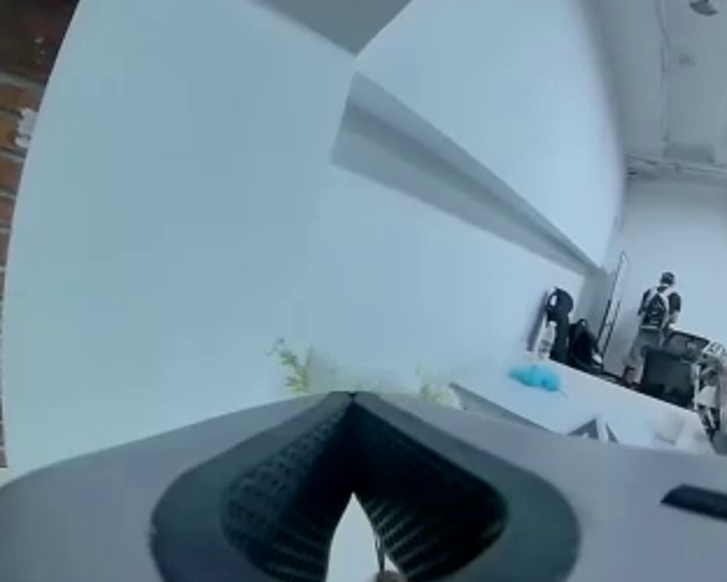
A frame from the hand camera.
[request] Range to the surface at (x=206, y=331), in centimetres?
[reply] Roughly 47.8 centimetres.
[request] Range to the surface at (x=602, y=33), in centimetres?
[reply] Roughly 165.9 centimetres.
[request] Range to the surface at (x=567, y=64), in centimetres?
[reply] Roughly 125.6 centimetres.
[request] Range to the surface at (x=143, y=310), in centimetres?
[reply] Roughly 40.6 centimetres.
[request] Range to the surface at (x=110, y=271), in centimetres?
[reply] Roughly 36.3 centimetres.
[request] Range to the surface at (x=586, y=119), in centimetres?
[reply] Roughly 159.9 centimetres.
